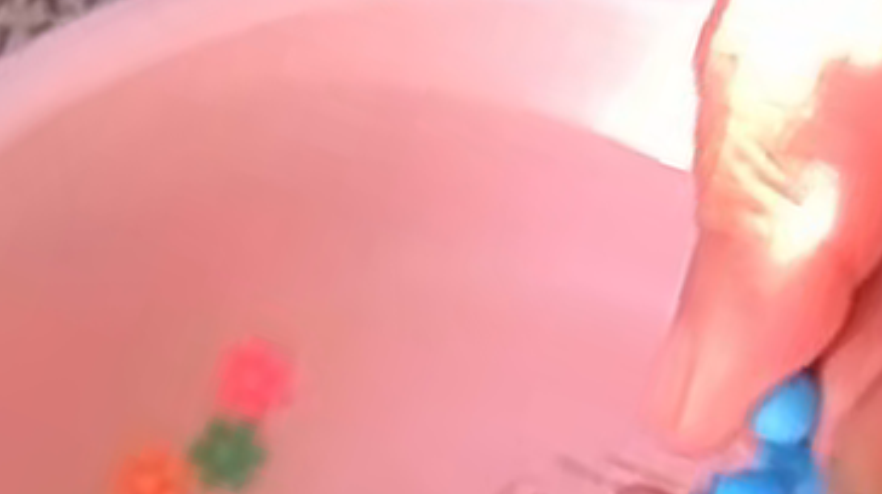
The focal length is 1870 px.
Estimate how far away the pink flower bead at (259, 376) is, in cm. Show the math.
Edge pixels: (250, 339), (250, 423)
Physical span ≈ 3.0 cm
Span in pixels = 423 - 339 = 84 px
Distance = focal length × physical span / span in pixels = 1870 × 3.0 / 84 = 66.8 cm
